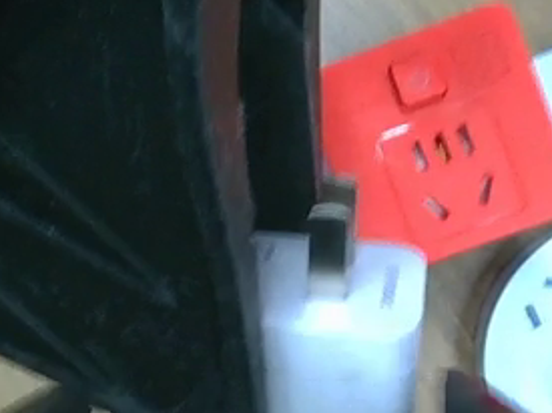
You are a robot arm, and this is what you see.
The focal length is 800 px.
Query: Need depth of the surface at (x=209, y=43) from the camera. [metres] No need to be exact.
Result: 0.09 m
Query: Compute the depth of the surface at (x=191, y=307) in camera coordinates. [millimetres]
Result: 113 mm
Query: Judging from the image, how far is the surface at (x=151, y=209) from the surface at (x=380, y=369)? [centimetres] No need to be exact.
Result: 5 cm
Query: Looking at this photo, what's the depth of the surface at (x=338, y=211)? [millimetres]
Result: 136 mm
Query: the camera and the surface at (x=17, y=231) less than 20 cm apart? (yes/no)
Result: yes
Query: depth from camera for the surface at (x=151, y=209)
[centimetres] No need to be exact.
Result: 11 cm
